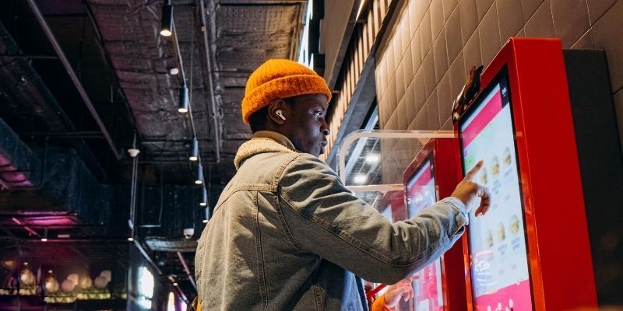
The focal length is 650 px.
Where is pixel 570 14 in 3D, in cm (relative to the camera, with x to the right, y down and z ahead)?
(67, -36, 168)

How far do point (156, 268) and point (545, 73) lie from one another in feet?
57.4

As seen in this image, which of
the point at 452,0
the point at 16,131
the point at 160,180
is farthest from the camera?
the point at 160,180

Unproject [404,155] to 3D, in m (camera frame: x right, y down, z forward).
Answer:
(0.36, 0.00, 2.53)

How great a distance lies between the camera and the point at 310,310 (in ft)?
4.77

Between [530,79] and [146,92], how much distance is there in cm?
897

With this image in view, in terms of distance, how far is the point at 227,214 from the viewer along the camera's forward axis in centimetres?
159

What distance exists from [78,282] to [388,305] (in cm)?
1448

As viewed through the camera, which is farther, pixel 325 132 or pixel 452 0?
pixel 452 0

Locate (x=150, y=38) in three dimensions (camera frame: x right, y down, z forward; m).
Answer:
(-1.99, -1.45, 8.09)

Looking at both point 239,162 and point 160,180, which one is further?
point 160,180

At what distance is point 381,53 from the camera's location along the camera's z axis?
13.5 ft

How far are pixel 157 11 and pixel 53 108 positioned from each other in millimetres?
4192

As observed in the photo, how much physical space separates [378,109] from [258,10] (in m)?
3.93

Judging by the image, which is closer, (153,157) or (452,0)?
(452,0)

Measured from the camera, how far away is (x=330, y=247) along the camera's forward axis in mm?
1414

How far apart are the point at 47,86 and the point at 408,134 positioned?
10828mm

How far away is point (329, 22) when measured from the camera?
558cm

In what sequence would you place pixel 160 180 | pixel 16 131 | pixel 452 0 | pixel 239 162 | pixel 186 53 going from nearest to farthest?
pixel 239 162 < pixel 452 0 < pixel 186 53 < pixel 16 131 < pixel 160 180

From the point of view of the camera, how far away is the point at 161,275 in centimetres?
1925

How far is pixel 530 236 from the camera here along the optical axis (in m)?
1.32

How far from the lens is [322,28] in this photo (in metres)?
6.02

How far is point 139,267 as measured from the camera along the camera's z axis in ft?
50.2
